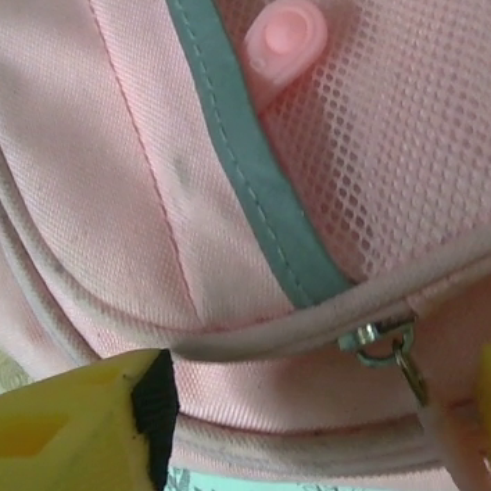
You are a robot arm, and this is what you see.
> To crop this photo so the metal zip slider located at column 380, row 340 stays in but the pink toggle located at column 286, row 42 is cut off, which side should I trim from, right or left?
Left
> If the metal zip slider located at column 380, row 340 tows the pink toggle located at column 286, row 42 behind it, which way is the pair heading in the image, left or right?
Right
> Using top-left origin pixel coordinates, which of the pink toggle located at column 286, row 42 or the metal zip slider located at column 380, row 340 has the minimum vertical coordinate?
The pink toggle
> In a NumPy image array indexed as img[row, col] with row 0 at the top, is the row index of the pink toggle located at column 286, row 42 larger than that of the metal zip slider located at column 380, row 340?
No
